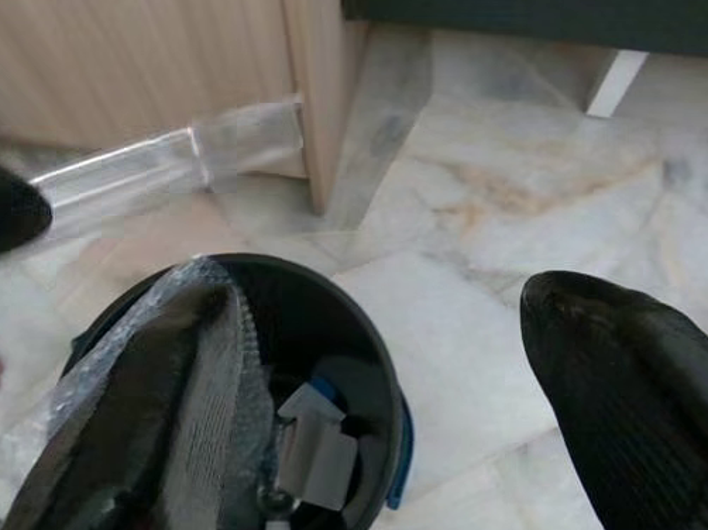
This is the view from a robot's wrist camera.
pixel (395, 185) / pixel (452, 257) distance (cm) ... 13.5
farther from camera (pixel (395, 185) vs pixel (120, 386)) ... pixel (395, 185)
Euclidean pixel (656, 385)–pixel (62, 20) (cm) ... 68.8
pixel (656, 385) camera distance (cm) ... 6.7
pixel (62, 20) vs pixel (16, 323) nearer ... pixel (62, 20)
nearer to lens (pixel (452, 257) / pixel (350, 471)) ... pixel (350, 471)
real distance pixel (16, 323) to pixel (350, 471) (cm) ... 51.8
